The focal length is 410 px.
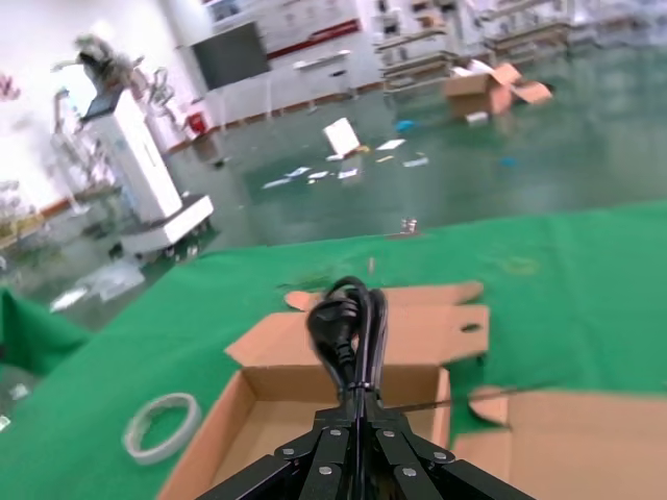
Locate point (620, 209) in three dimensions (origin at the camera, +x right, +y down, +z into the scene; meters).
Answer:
(0.455, -0.068, 0.646)

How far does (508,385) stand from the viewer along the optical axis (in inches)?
16.61

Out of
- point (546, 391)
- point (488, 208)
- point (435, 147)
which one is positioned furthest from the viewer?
point (435, 147)

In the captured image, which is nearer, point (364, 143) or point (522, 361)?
point (522, 361)

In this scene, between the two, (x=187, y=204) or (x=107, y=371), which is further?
(x=187, y=204)

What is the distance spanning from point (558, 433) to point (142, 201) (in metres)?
3.162

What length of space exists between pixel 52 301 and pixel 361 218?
2334mm

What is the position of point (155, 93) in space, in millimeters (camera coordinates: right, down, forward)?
(-1286, -1141, 2898)

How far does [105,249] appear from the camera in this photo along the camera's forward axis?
3.707 m

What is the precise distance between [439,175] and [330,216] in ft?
2.987

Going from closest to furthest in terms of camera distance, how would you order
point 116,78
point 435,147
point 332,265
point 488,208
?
point 332,265 → point 488,208 → point 116,78 → point 435,147

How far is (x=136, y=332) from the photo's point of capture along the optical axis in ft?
2.433

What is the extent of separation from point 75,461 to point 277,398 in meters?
0.263

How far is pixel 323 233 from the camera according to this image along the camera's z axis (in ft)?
9.072

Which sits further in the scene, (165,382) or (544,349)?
(165,382)

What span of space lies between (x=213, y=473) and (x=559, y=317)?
42.8 cm

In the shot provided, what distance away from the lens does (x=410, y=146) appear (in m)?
4.027

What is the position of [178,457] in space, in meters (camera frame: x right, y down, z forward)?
(-0.178, 0.233, 0.458)

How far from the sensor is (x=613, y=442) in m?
0.335

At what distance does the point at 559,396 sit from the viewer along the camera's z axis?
1.284 ft

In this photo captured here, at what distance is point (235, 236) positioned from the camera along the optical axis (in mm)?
3128

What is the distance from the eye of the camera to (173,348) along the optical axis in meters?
0.662

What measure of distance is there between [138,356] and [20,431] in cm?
17.7
